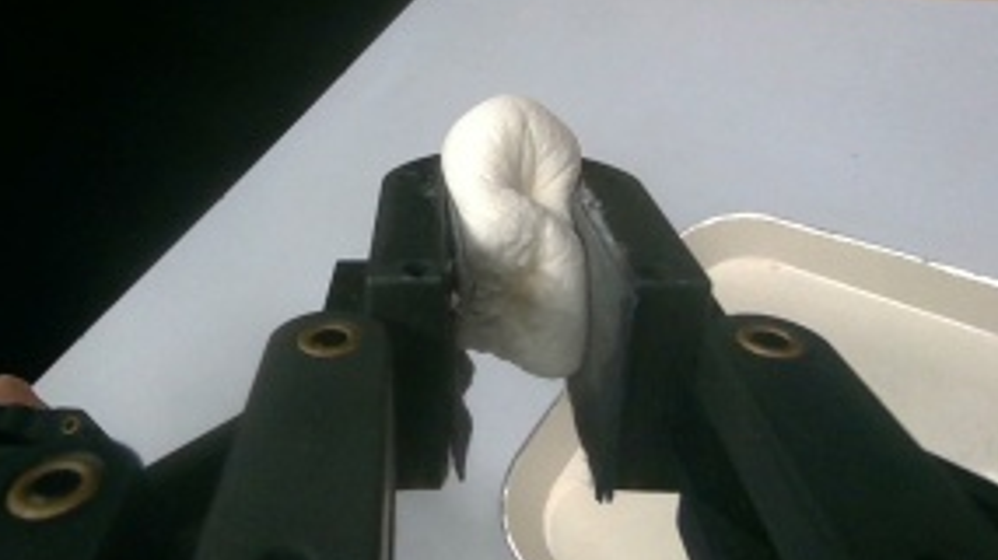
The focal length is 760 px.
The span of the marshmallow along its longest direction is 1.7 inches.
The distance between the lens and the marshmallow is 4.5 inches.
